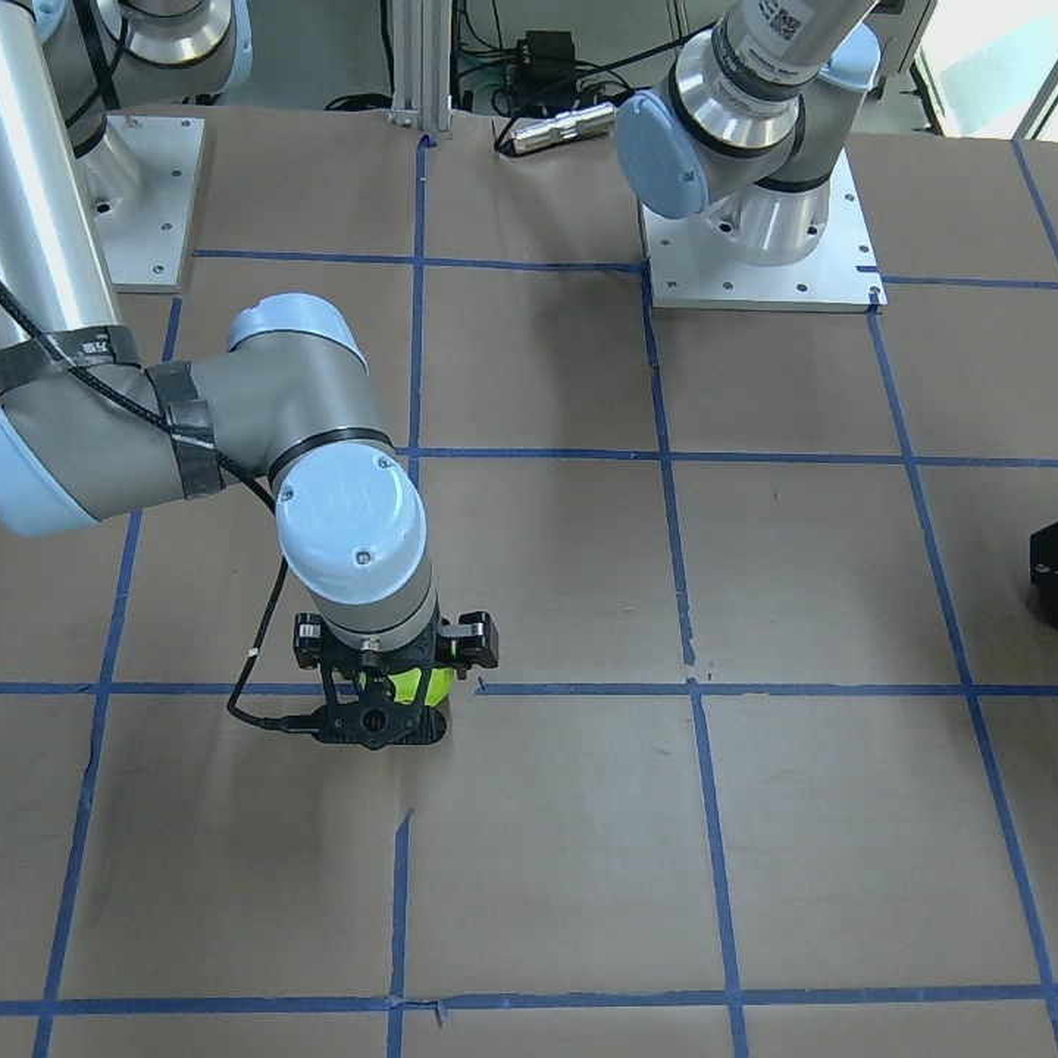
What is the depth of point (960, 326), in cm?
108.8
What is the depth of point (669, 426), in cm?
99.9
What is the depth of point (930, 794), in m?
0.830
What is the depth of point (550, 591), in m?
0.904
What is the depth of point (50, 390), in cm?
54.9
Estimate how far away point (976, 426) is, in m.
1.020
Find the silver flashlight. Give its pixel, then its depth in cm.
(562, 127), 118.2 cm
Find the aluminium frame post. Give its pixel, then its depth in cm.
(422, 31), 108.6 cm
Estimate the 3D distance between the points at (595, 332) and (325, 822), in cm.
55.4
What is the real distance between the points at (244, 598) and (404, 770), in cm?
20.9
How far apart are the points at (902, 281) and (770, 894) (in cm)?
68.3
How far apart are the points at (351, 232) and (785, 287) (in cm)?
46.7
